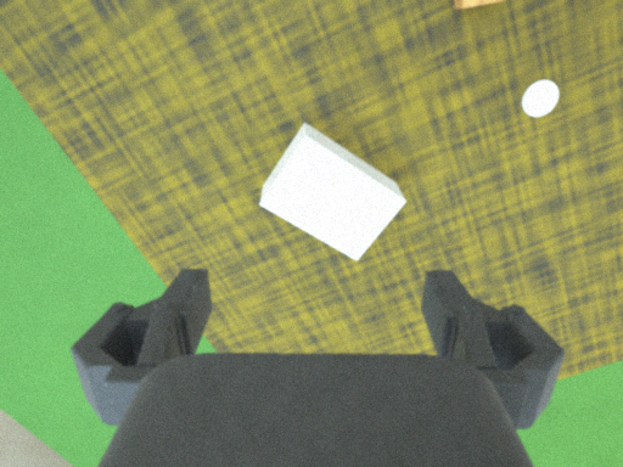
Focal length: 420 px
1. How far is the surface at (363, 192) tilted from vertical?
90 degrees
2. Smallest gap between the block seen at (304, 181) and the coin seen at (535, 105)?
8.8 centimetres
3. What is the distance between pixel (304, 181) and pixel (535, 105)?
14.9 centimetres
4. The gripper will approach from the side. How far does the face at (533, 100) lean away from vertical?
90 degrees
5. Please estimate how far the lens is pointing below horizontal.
62 degrees
